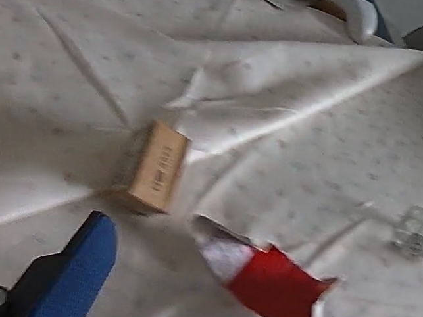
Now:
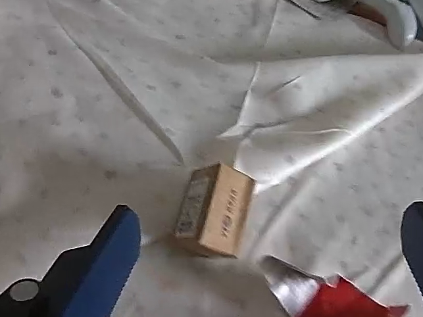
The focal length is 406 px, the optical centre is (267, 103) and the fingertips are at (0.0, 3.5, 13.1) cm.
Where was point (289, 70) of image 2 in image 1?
[240, 51]
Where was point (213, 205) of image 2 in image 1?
[147, 159]
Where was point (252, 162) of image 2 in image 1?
[194, 130]
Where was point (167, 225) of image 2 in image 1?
[105, 181]
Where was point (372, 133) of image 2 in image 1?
[320, 116]
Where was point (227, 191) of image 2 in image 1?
[162, 147]
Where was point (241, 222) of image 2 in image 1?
[174, 179]
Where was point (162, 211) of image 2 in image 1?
[101, 167]
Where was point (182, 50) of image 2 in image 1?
[140, 27]
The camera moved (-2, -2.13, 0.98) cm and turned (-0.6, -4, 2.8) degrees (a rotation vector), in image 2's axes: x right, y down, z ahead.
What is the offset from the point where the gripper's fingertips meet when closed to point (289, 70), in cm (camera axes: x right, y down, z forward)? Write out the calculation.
Match in image 1: (240, 51)
Lens distortion: small
With the camera's turn undone = (240, 51) rotated by (0.6, 4, -2.8) degrees = (266, 47)
Disparity in x = 266 − 289 = -23 px
Pixels from centre = 266 − 267 = -1 px
Depth = (focal length × move right − pixels from centre × move ahead) / disparity = (406 × (-2) − (-1) × 0.98) / (-23) = (-812 − (-0.98)) / (-23) = -811.02 / (-23) = 35.3 cm
Right of the camera = (x − centre x) × depth / focal length = (289 − 267) × 35.3 / 406 = 1.9 cm
Down from the camera = (y − centre y) × depth / focal length = (70 − 103) × 35.3 / 406 = -2.9 cm
Offset = (right, down, depth) − fingertips = (1.9, -2.9, 35.3) − (0.0, 3.5, 13.1) = (1.9, -6.4, 22.2) cm
If I closed now, would that point be between the fingertips? no
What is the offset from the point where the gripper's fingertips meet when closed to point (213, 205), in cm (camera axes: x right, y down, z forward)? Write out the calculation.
Match in image 1: (147, 159)
Lens distortion: small
With the camera's turn undone = (147, 159) rotated by (0.6, 4, -2.8) degrees = (180, 159)
Disparity in y = 159 − 205 = -46 px
Pixels from centre = 159 − 103 = 56 px
Depth = (focal length × move down − pixels from centre × move ahead) / disparity = (406 × (-2.13) − 56 × 0.98) / (-46) = (-864.78 − 54.88) / (-46) = -919.66 / (-46) = 20.0 cm
Right of the camera ≈ -2.7 cm
Down from the camera ≈ 5.2 cm
Offset = (right, down, depth) − fingertips = (-2.7, 5.2, 20.0) − (0.0, 3.5, 13.1) = (-2.7, 1.7, 6.9) cm
If I closed now, would that point be between the fingertips? no
